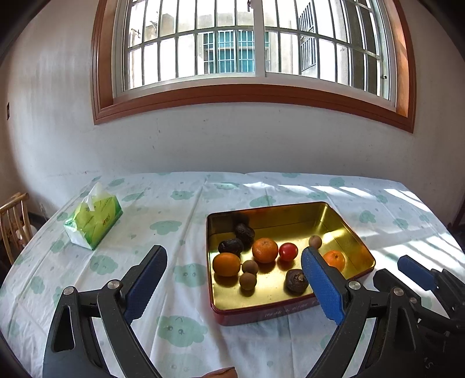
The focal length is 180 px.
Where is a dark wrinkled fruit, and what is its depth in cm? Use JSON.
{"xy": [233, 246], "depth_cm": 25.9}
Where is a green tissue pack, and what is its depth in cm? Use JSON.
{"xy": [99, 210], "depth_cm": 30.1}
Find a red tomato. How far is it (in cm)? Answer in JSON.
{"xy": [288, 251], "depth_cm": 25.6}
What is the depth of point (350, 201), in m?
0.41
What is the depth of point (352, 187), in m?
0.47
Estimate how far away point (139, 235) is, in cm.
31.8
